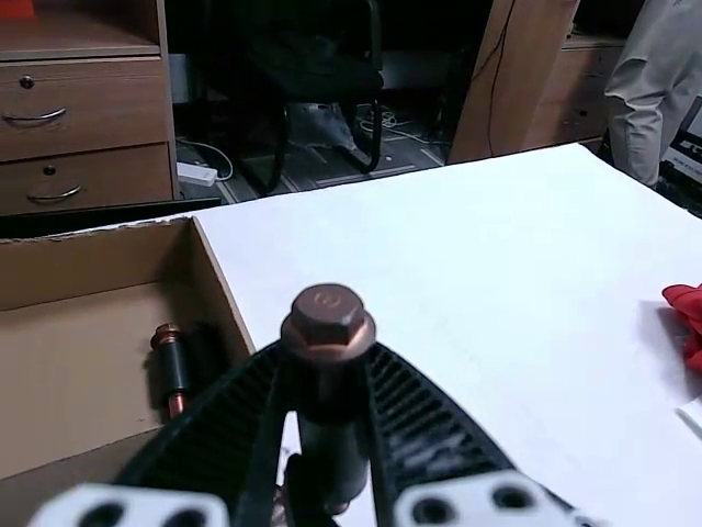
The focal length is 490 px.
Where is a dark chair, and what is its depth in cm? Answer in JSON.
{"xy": [318, 78], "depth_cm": 160.4}
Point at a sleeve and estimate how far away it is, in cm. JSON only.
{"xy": [170, 369], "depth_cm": 28.0}
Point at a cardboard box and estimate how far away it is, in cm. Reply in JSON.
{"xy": [99, 264], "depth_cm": 32.3}
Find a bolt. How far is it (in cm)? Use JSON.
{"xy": [327, 321], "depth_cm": 11.1}
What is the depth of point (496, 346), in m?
0.36
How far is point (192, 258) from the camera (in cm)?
35.0
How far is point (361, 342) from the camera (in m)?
0.12
